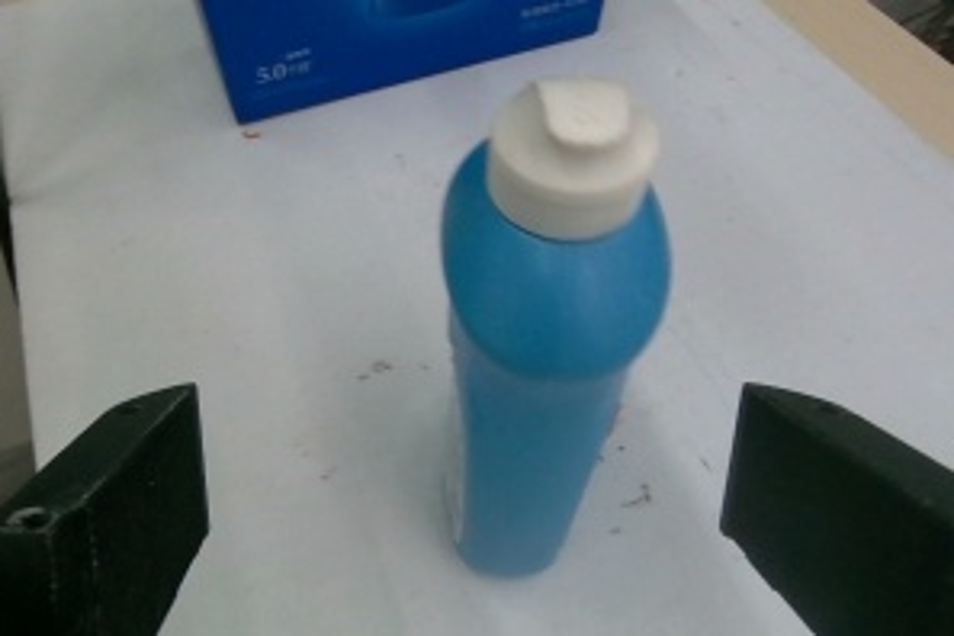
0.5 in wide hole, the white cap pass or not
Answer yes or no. No.
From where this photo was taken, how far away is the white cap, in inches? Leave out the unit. 5.0
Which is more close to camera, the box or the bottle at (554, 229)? bottle
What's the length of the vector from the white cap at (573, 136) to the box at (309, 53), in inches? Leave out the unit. 12.6
